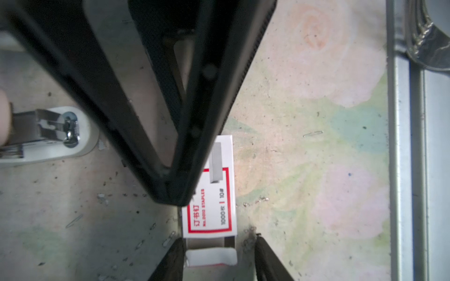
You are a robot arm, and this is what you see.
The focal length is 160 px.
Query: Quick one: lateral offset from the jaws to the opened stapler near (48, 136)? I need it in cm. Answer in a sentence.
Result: Lining my fingers up with the opened stapler near (48, 136) takes a sideways move of 8.4 cm to the left.
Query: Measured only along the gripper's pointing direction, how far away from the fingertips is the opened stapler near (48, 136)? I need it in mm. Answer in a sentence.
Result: The gripper's remaining advance to be level with the opened stapler near (48, 136) is 14 mm.
